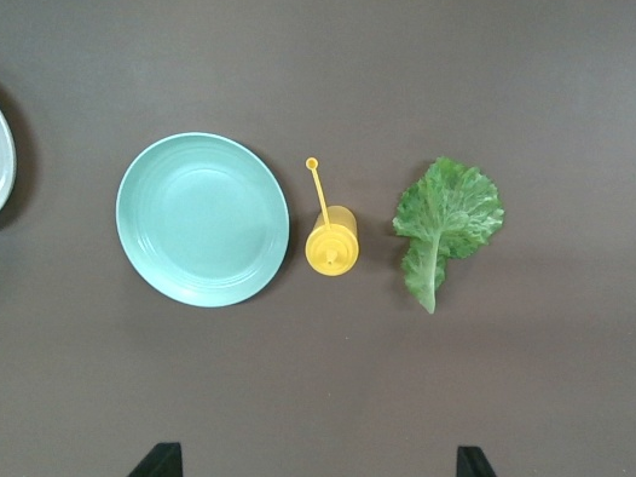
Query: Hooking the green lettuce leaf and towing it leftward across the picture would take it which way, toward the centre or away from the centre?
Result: toward the centre
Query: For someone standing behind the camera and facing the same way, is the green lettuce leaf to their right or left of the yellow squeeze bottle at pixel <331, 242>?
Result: right
